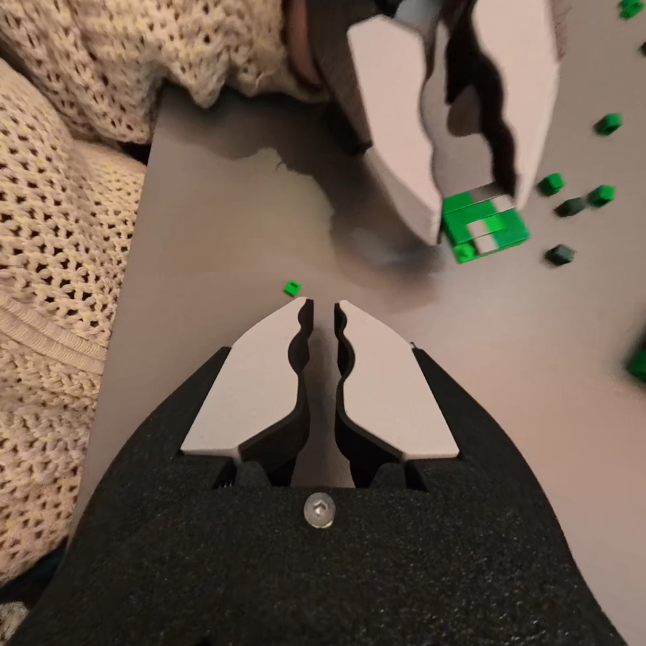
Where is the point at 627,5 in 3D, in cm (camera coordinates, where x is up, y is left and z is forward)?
(24.8, -23.8, 21.2)

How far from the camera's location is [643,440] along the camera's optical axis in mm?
149

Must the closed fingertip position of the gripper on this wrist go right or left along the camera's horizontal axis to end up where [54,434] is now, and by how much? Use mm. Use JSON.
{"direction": "left", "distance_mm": 134}

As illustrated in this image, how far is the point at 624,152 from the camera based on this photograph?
18.8cm

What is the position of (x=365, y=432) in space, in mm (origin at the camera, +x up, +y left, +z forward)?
(-27, -11, 67)

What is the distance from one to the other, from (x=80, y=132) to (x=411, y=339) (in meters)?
0.315

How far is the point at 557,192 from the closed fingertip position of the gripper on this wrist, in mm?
176

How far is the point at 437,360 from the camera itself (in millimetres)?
160

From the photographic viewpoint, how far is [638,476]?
145mm

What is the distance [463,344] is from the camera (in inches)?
6.38

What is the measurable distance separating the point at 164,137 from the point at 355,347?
214 mm

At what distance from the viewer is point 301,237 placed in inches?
7.01

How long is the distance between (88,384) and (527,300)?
10.42 inches

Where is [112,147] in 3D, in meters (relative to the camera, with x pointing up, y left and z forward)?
(0.163, 0.195, 0.252)

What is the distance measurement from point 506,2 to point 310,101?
119 millimetres

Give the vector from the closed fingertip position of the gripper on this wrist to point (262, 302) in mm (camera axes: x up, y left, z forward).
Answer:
(3, 38, 26)

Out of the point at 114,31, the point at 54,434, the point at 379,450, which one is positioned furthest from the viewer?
the point at 114,31

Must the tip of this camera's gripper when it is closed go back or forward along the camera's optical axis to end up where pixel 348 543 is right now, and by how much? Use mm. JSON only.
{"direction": "back", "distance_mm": 98}

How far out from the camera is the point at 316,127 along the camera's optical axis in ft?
0.642

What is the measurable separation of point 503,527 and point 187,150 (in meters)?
0.251

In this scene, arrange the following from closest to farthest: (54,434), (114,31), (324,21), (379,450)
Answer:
(379,450)
(324,21)
(54,434)
(114,31)

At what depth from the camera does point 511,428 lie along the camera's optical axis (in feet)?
0.498

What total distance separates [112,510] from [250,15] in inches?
8.74

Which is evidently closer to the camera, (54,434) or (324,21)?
(324,21)

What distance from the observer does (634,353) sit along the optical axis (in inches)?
6.26

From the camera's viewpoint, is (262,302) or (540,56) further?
(262,302)

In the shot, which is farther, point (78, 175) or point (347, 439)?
point (78, 175)
